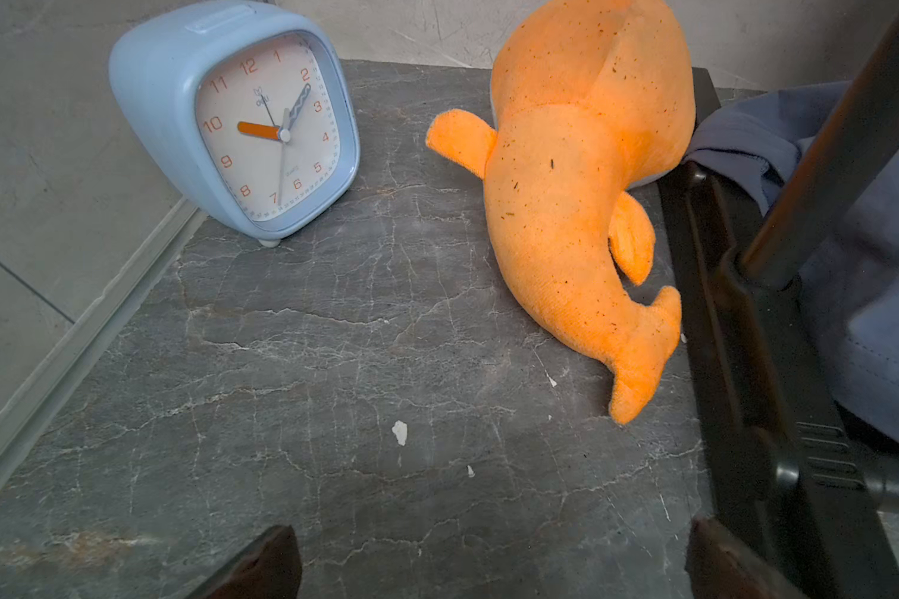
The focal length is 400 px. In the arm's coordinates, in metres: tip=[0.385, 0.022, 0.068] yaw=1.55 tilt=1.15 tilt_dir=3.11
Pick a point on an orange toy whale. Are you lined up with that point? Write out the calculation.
Orange toy whale: pixel (593, 87)
Going straight down, the gripper lands at: (489, 589)
Error right in the picture ≈ 0.047 m
Error up in the picture ≈ 0.176 m
Picture right, in the arm's axes = (cos(yaw), sin(yaw)) = (cos(1.55), sin(1.55)) = (0.021, 1.000)
Picture up, in the arm's axes = (-sin(yaw), cos(yaw)) = (-1.000, 0.021)
Move = error right × picture right + error up × picture up = 0.047 × (0.021, 1.000) + 0.176 × (-1.000, 0.021) = (-0.175, 0.051) m
New position = tip + move = (0.385, 0.022) + (-0.175, 0.051) = (0.210, 0.073) m
Distance to move = √((-0.175)² + 0.051²) = 0.182 m
Lined up (within 0.02 m)? 0.182 ≥ 0.02, so no
